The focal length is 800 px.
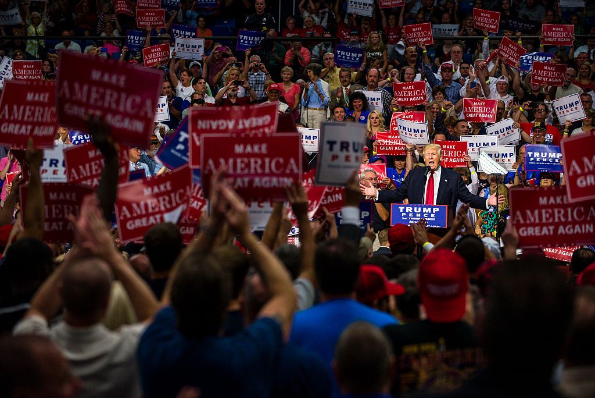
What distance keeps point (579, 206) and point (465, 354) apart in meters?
2.76

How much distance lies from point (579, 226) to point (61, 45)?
14.0 meters

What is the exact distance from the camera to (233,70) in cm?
1458

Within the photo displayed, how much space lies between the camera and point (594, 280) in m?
3.46

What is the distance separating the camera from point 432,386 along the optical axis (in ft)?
9.22

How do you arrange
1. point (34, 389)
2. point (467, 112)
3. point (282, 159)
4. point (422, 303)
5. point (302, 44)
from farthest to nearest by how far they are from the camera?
1. point (302, 44)
2. point (467, 112)
3. point (282, 159)
4. point (422, 303)
5. point (34, 389)

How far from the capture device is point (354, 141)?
4.72 meters

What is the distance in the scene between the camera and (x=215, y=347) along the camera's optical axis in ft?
7.67

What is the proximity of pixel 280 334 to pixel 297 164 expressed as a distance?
80.2 inches

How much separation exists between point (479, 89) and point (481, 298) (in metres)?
11.6

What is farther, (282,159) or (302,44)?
(302,44)

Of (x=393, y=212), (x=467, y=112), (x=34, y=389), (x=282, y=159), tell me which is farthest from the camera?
(x=467, y=112)

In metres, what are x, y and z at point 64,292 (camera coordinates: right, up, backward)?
(-0.73, -0.30, -2.52)

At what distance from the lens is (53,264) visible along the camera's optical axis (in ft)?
12.5

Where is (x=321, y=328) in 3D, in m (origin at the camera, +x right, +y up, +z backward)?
(0.09, -0.47, -2.93)

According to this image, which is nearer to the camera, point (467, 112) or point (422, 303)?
point (422, 303)

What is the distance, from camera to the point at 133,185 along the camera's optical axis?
201 inches

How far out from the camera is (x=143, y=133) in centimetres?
447

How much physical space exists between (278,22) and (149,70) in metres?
13.6

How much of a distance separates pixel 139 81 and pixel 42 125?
1.11 metres

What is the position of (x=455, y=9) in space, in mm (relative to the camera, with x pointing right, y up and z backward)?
(3388, 4047, -17062)

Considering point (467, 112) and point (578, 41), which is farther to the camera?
point (578, 41)

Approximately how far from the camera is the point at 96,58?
4.57 metres
